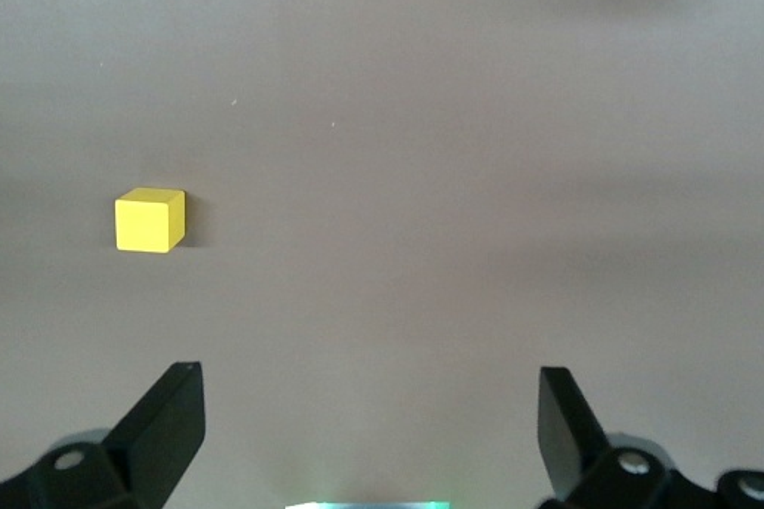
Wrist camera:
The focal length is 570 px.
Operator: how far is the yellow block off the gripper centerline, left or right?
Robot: To line the gripper up with the yellow block, it needs to move 23.4 cm left.
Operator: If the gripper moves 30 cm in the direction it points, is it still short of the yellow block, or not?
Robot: Yes
